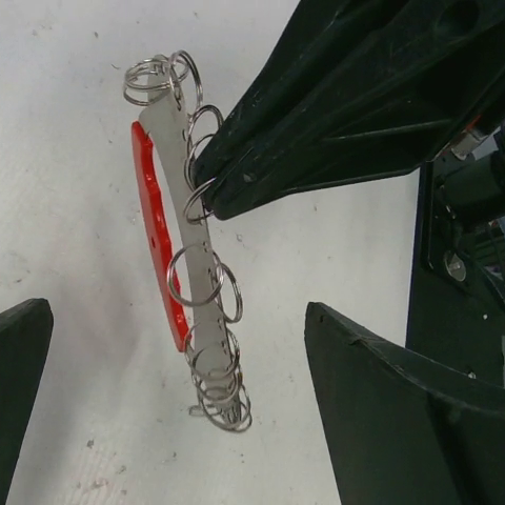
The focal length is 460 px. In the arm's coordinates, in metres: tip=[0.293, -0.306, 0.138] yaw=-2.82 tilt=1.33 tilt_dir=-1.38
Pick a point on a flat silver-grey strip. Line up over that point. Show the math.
Flat silver-grey strip: pixel (199, 247)
Spot straight below the gripper: (77, 369)
Offset right in the picture ~ 0.005 m
Offset up in the picture ~ 0.021 m
Picture right, in the arm's axes = (cos(yaw), sin(yaw)) = (cos(-2.82), sin(-2.82)) = (-0.949, -0.316)
Picture up, in the arm's axes = (-sin(yaw), cos(yaw)) = (0.316, -0.949)
Move = offset right * picture right + offset up * picture up = 0.005 * (-0.949, -0.316) + 0.021 * (0.316, -0.949) = (0.002, -0.022) m
Goal = tip + move = (0.293, -0.306) + (0.002, -0.022) = (0.295, -0.328) m
Length of the move = sqrt(0.002**2 + (-0.022)**2) = 0.022 m
Already lined up (within 0.02 m)? 0.022 >= 0.02, so no
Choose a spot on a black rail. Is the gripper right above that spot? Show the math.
Black rail: pixel (443, 242)
Spot straight below the gripper: (77, 369)
Offset right in the picture ~ 0.342 m
Offset up in the picture ~ 0.152 m
Picture right, in the arm's axes = (cos(yaw), sin(yaw)) = (cos(-2.82), sin(-2.82)) = (-0.949, -0.316)
Picture up, in the arm's axes = (-sin(yaw), cos(yaw)) = (0.316, -0.949)
Move = offset right * picture right + offset up * picture up = 0.342 * (-0.949, -0.316) + 0.152 * (0.316, -0.949) = (-0.277, -0.252) m
Goal = tip + move = (0.293, -0.306) + (-0.277, -0.252) = (0.016, -0.558) m
Length of the move = sqrt((-0.277)**2 + (-0.252)**2) = 0.374 m
Lined up (within 0.02 m)? 0.374 >= 0.02, so no
